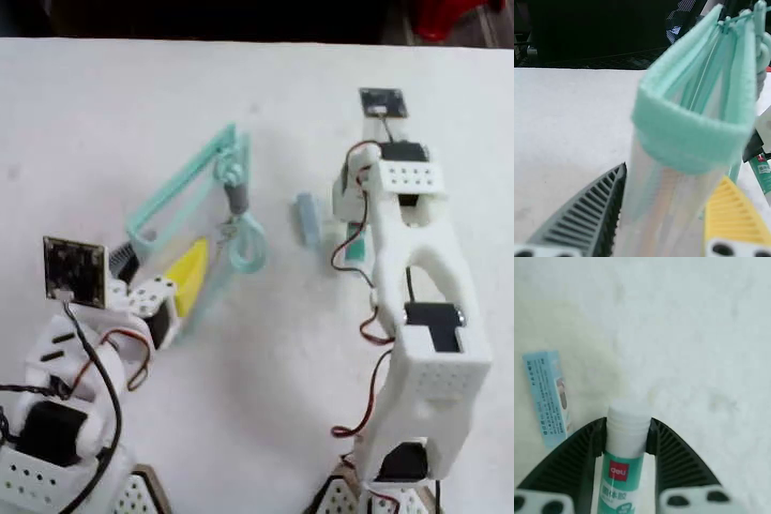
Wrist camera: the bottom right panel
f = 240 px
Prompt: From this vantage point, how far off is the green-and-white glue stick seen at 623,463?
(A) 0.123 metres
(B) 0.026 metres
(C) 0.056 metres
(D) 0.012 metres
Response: A

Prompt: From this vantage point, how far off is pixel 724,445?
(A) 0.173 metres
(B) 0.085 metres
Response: A

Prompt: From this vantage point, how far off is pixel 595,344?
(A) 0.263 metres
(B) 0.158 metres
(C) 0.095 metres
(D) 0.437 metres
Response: B

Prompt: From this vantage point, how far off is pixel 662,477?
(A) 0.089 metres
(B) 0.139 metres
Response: A

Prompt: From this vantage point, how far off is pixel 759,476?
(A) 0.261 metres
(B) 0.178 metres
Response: B

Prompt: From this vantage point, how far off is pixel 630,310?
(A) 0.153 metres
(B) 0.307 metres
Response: A

